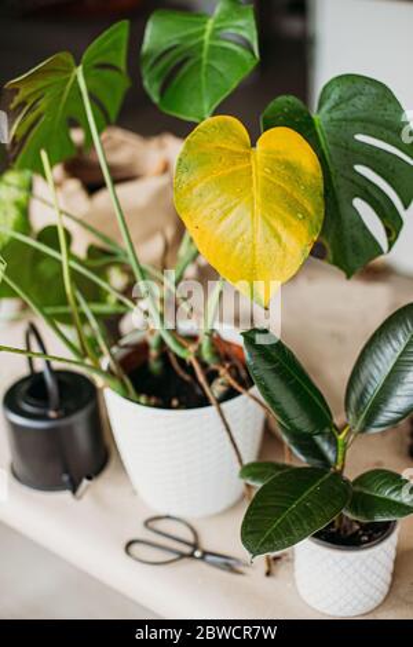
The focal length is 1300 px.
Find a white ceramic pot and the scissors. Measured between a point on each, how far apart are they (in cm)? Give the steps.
White ceramic pot: pixel (185, 452), depth ≈ 171.9 cm
Scissors: pixel (178, 552), depth ≈ 173.5 cm
Difference across the image ≈ 13.6 cm
Depth difference = 173.5 - 171.9 = 1.6 cm
Distance = √(difference across the image² + depth difference²) = √(13.6² + 1.6²) = 13.7 cm
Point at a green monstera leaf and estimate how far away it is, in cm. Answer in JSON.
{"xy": [64, 98], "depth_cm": 176.6}
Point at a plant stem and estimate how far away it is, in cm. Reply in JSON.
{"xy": [123, 225], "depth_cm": 168.0}
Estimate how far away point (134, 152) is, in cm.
226.2
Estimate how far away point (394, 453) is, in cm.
187.2
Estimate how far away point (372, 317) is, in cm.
206.3
